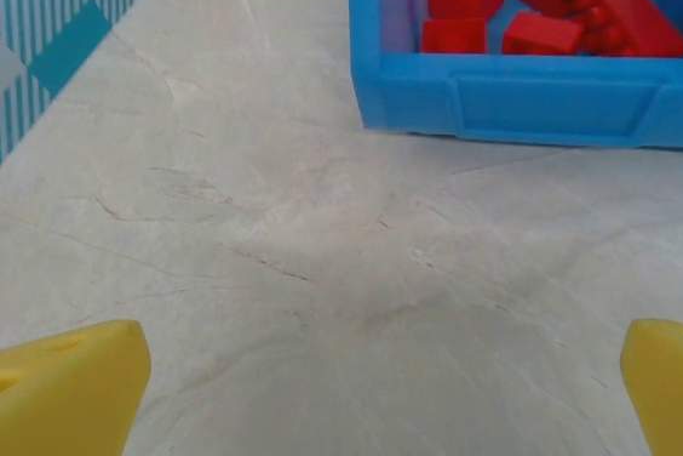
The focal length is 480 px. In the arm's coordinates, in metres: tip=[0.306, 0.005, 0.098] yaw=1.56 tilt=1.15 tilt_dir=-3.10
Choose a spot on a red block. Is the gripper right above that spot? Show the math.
Red block: pixel (531, 34)
Spot straight below the gripper: (410, 433)
Gap right in the image: about 0.064 m
Gap up in the image: about 0.152 m
Image right, in the arm's axes = (cos(yaw), sin(yaw)) = (cos(1.56), sin(1.56)) = (0.011, 1.000)
Image up, in the arm's axes = (-sin(yaw), cos(yaw)) = (-1.000, 0.011)
Move = gap right * image right + gap up * image up = 0.064 * (0.011, 1.000) + 0.152 * (-1.000, 0.011) = (-0.151, 0.066) m
Goal = tip + move = (0.306, 0.005) + (-0.151, 0.066) = (0.155, 0.071) m
Distance to move = sqrt((-0.151)^2 + 0.066^2) = 0.165 m
Lined up (within 0.02 m)? 0.165 >= 0.02, so no
